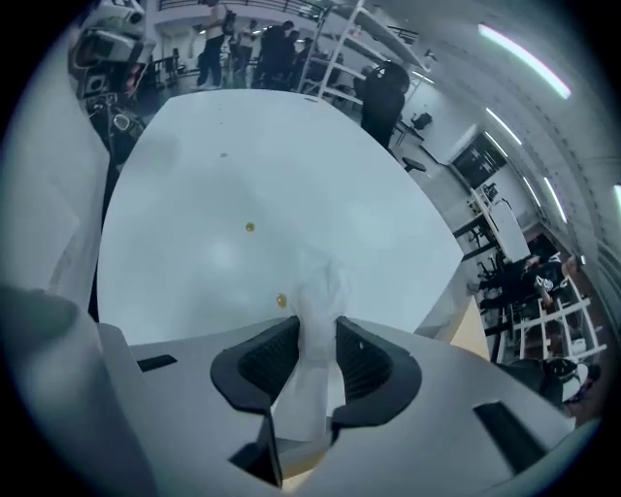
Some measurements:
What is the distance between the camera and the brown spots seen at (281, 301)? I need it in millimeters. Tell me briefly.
About 120 mm from the camera.
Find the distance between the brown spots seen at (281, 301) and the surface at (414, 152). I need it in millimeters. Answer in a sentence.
It comes to 5282 mm.
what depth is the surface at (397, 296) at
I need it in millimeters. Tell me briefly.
Estimated at 160 mm.
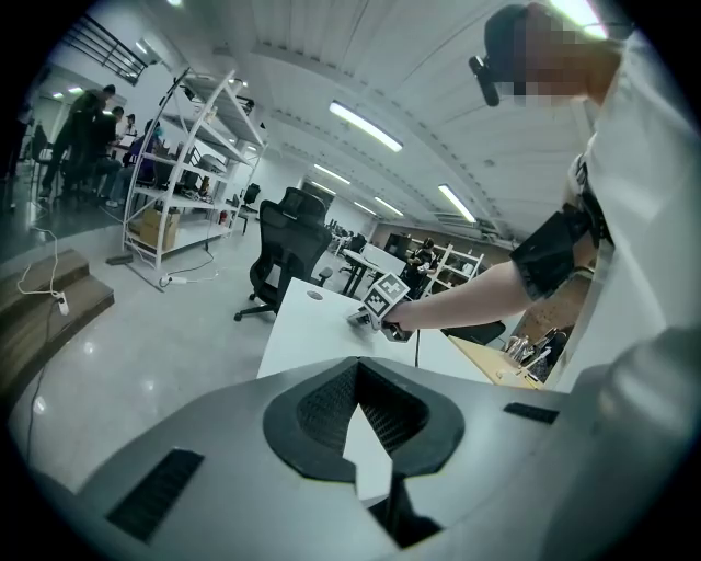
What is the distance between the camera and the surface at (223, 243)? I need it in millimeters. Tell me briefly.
About 2417 mm from the camera.
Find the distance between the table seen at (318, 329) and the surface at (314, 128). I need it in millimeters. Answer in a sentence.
It comes to 4410 mm.
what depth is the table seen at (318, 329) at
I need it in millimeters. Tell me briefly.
Estimated at 386 mm.
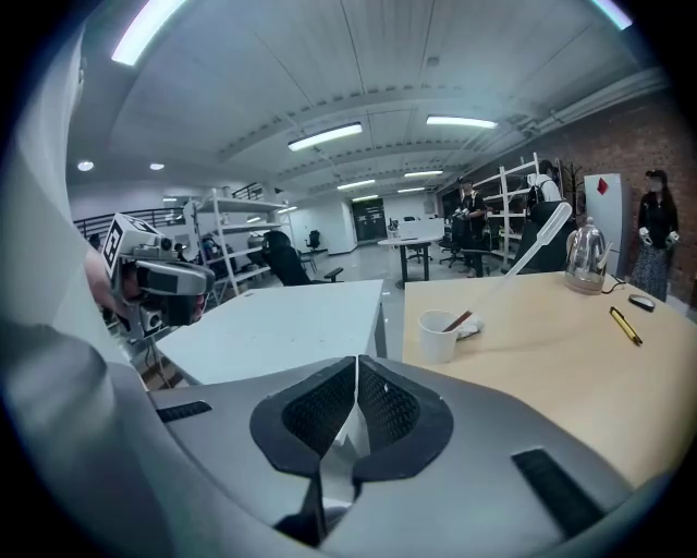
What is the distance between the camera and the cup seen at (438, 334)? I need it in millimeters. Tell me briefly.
About 224 mm from the camera.
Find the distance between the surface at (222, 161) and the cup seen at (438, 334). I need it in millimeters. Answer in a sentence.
It comes to 3856 mm.
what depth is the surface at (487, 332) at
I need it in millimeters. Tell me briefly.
Estimated at 278 mm.
